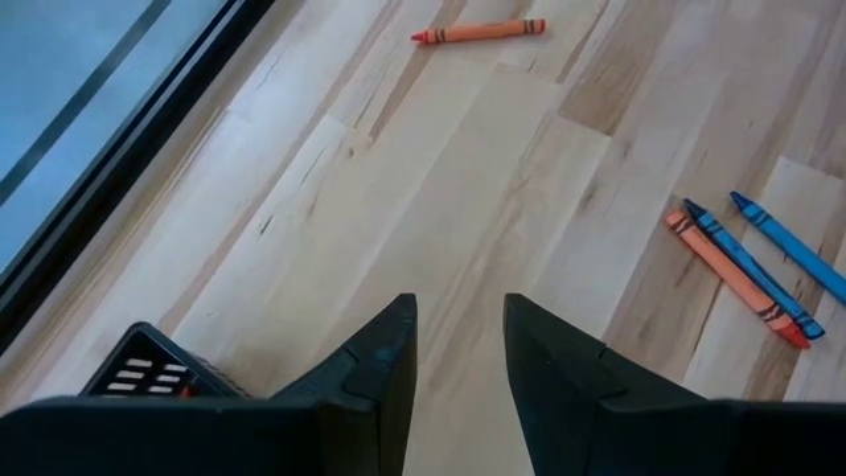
The forward distance from the fingertips along the gripper's axis to the blue crayon at pixel (709, 225) is 5.1 inches.
The horizontal and vertical correction to target the black basket at pixel (148, 369) is 6.2 inches left and 3.3 inches down.
The camera depth at the black basket at pixel (148, 369) is 8.8 inches.
Ignoring sideways offset, the orange crayon at pixel (771, 312) is ahead of the fingertips along the tool axis by 3.9 inches.
Relative to my fingers, the orange crayon at pixel (771, 312) is on my right.
